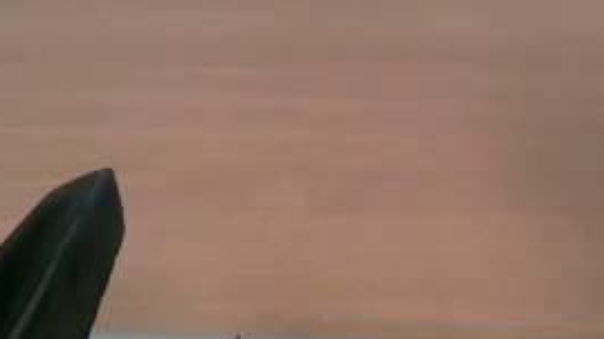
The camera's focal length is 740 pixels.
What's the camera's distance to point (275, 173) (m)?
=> 0.467 m
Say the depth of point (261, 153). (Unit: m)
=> 0.484 m
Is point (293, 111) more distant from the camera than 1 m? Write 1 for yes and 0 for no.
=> 0
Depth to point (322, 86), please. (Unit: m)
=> 0.543 m
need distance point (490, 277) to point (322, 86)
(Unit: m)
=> 0.211 m
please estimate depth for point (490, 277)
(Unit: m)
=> 0.392 m
